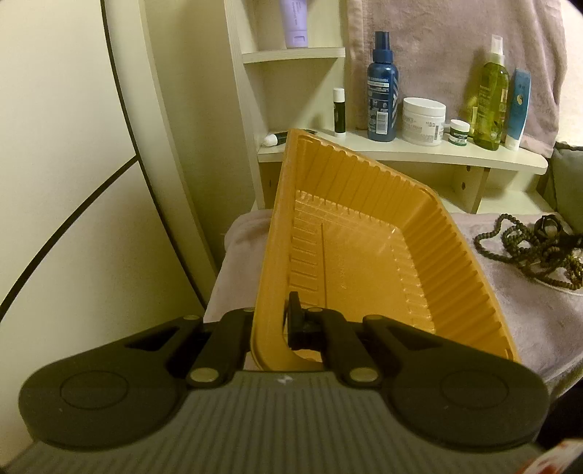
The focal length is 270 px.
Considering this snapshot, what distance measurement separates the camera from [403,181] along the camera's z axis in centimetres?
30.6

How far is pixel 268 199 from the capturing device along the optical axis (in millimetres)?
386

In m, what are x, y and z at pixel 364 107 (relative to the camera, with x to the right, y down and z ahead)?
(0.113, -0.178, 0.351)

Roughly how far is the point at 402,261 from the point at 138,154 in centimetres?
43.5

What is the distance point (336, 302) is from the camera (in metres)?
0.214

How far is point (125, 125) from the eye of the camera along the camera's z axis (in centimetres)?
35.7

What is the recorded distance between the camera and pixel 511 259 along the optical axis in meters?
0.266

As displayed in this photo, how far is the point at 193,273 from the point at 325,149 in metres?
0.440

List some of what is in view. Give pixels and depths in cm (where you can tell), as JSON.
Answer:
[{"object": "green bottle", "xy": [492, 98], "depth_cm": 27.3}, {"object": "white jar", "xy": [423, 122], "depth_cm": 30.4}, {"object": "blue bottle", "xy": [382, 95], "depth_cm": 30.0}, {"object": "cream shelf", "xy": [401, 150], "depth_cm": 32.1}, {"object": "orange ribbed plastic tray", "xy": [364, 175], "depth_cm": 30.5}, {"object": "necklace", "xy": [525, 248]}]

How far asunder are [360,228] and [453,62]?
291mm

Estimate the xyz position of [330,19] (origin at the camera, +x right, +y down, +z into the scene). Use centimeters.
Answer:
(6.2, -29.3, 28.9)

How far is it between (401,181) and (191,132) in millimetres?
344

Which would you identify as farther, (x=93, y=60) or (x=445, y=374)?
(x=93, y=60)

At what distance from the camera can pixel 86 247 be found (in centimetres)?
29.8

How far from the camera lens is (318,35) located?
0.307 meters

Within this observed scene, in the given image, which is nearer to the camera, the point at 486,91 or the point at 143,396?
the point at 143,396

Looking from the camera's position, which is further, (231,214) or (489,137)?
(231,214)

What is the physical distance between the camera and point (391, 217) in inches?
13.08
